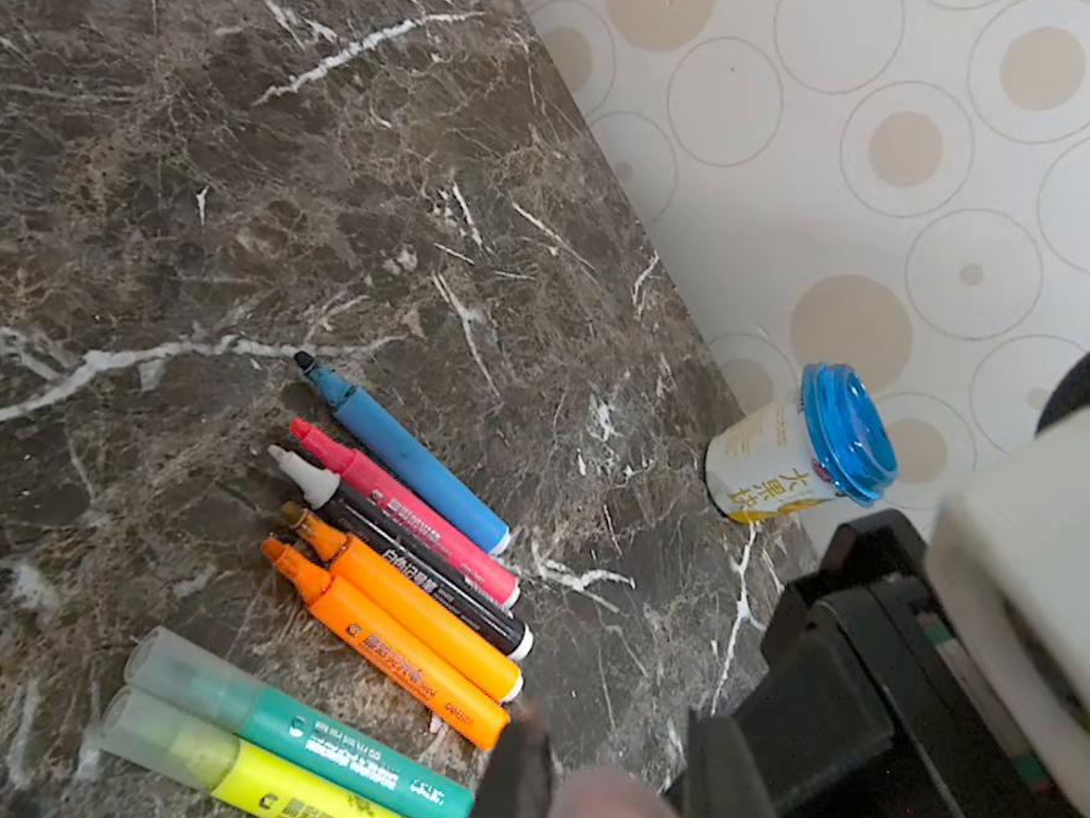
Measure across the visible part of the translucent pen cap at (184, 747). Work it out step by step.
Physical span ≈ 3.7 cm
Opposite edges: (105, 712), (230, 768)
Span in pixels = √((230 - 105)² + (768 - 712)²) = 137 px
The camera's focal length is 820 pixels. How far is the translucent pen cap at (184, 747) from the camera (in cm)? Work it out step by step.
Distance from the camera = focal length · physical span / span in pixels = 820 · 3.7 / 137 = 22.1 cm
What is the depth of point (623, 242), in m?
0.65
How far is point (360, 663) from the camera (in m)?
0.30
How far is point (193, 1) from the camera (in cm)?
37.6
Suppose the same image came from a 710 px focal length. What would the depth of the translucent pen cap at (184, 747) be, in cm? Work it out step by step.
Distance from the camera = focal length · physical span / span in pixels = 710 · 3.7 / 137 = 19.2 cm
